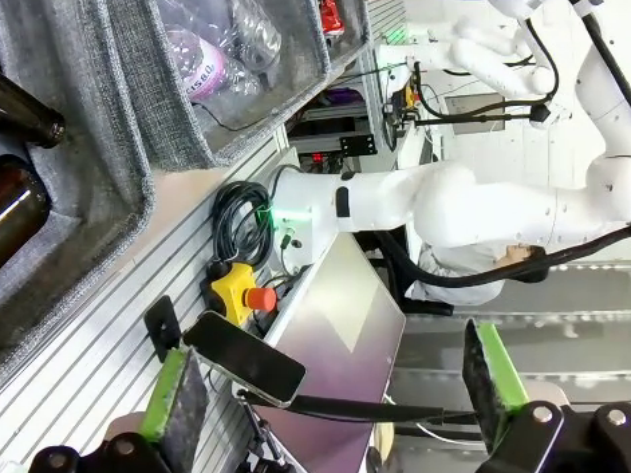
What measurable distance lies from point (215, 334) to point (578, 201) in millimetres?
605

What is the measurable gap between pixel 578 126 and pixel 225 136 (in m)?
3.355

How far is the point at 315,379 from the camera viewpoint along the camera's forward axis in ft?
3.016

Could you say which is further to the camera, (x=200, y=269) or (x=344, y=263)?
(x=344, y=263)

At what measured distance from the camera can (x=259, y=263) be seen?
0.867 metres

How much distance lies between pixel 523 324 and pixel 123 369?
135.16 inches

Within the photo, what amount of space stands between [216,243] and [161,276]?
0.135m

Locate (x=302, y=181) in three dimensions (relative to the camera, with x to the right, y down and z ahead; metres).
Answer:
(-0.026, -0.106, 0.934)

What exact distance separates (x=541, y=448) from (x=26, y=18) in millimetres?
351

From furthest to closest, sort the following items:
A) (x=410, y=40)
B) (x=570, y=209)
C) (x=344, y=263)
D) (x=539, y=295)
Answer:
(x=539, y=295) → (x=410, y=40) → (x=344, y=263) → (x=570, y=209)

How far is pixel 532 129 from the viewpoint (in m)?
3.173

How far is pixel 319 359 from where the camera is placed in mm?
950

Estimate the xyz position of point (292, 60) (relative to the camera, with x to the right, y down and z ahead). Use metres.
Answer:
(-0.028, -0.214, 0.567)

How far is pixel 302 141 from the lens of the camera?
83.80 inches

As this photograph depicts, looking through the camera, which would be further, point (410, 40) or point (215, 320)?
point (410, 40)

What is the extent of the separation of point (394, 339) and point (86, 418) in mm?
861

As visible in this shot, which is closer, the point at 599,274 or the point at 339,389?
the point at 339,389

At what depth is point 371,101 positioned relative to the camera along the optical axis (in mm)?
1916

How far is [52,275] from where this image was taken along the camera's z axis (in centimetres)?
28.8

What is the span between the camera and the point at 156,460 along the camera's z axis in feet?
0.293

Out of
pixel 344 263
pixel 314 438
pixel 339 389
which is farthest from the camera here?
pixel 344 263

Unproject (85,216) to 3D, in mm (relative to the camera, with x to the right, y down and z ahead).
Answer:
(-170, -14, 332)

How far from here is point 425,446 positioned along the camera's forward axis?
2764 millimetres
